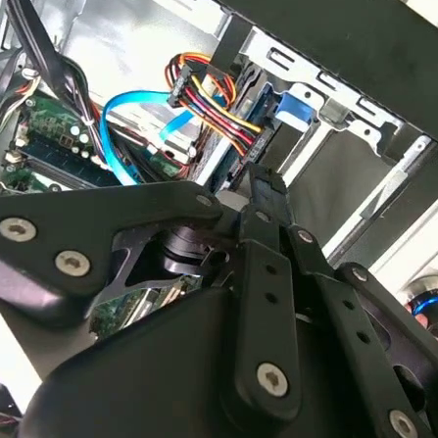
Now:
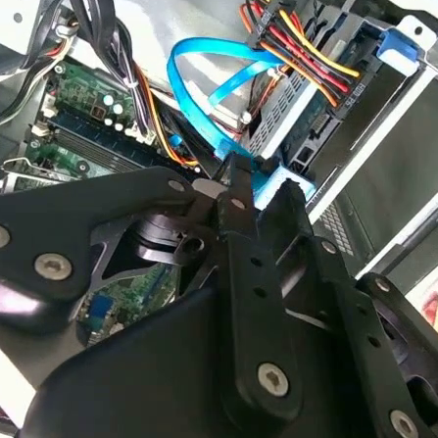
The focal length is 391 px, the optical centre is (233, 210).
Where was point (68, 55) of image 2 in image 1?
[38, 89]
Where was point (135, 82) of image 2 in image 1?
[91, 120]
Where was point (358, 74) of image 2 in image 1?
[259, 130]
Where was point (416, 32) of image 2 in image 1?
[306, 96]
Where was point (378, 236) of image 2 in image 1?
hidden
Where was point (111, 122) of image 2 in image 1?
[78, 150]
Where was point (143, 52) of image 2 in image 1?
[107, 86]
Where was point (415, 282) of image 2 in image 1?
hidden
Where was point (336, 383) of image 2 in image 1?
on the gripper
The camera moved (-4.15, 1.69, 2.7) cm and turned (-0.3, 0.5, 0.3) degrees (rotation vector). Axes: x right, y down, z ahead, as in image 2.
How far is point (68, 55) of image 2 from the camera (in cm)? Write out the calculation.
In image 1: (38, 89)
Lens distortion: small
Corrected for the turn = (38, 89) rotated by (0.3, -0.5, -0.3) degrees = (33, 87)
Parallax in x = 33 - 68 = -35 px
Pixels from centre = 33 - 233 = -200 px
Depth = (focal length * move right - pixels from centre * move ahead) / parallax = (391 * (-4.15) - (-200) * 2.7) / (-35) = (-1622.65 - (-540)) / (-35) = -1082.65 / (-35) = 30.9 cm
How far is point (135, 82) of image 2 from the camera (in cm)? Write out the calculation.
In image 1: (91, 120)
Lens distortion: small
Corrected for the turn = (91, 120) rotated by (0.3, -0.5, -0.3) degrees = (86, 118)
Parallax in x = 86 - 135 = -49 px
Pixels from centre = 86 - 233 = -147 px
Depth = (focal length * move right - pixels from centre * move ahead) / parallax = (391 * (-4.15) - (-147) * 2.7) / (-49) = (-1622.65 - (-396.9)) / (-49) = -1225.75 / (-49) = 25.0 cm
